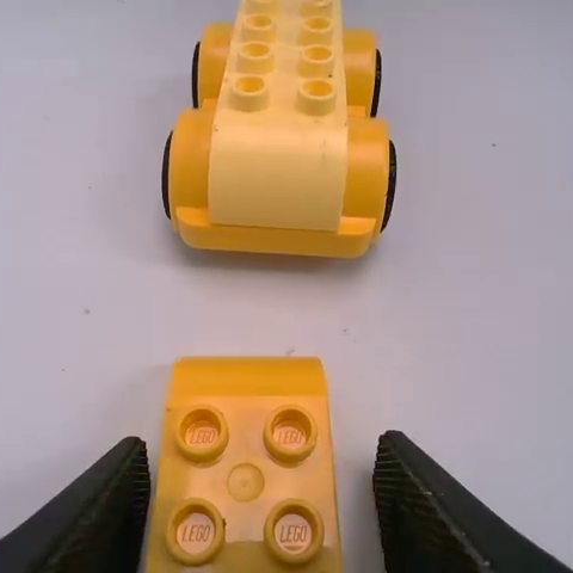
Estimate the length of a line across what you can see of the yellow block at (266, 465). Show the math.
Physical span ≈ 3.1 cm
Endpoints: (159, 465), (333, 465)
Span in pixels = 333 - 159 = 174 px
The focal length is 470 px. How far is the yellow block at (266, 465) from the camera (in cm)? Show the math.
Depth = focal length × physical span / span in pixels = 470 × 3.1 / 174 = 8.4 cm
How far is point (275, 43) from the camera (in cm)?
12.7
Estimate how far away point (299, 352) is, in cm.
11.9
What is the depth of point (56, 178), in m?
0.153
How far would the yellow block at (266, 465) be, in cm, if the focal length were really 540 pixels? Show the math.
Depth = focal length × physical span / span in pixels = 540 × 3.1 / 174 = 9.6 cm
